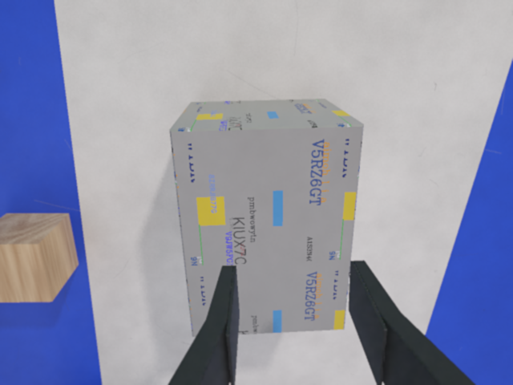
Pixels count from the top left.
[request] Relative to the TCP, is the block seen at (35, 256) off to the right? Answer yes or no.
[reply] No.
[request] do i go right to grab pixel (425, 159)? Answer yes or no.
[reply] Yes.
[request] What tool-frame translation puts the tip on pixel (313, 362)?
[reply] Pixel (313, 362) is 3.5 cm to the right, 16.5 cm down and 13.6 cm forward.
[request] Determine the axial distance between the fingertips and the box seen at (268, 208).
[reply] Around 4.6 cm forward.
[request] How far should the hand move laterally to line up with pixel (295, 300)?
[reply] It's 0.7 cm to the right.
